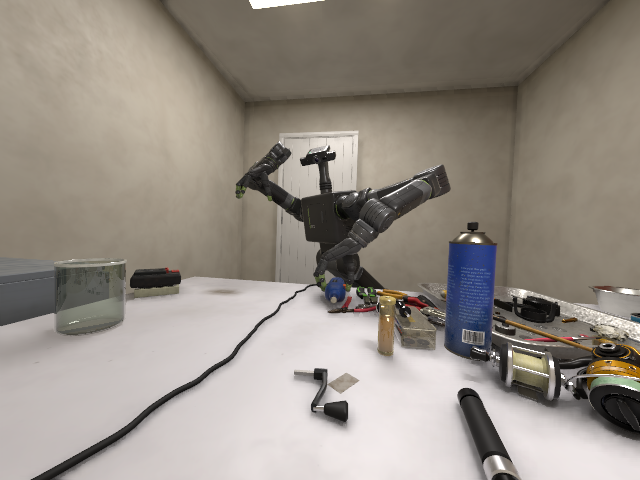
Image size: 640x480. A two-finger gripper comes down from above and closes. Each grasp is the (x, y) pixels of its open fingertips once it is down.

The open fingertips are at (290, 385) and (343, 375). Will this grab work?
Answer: Yes

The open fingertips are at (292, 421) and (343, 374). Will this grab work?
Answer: No

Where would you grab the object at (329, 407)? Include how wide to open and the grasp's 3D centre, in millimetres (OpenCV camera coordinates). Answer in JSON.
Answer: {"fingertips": [[295, 401], [341, 388]], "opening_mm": 52, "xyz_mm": [0, 160, 236]}

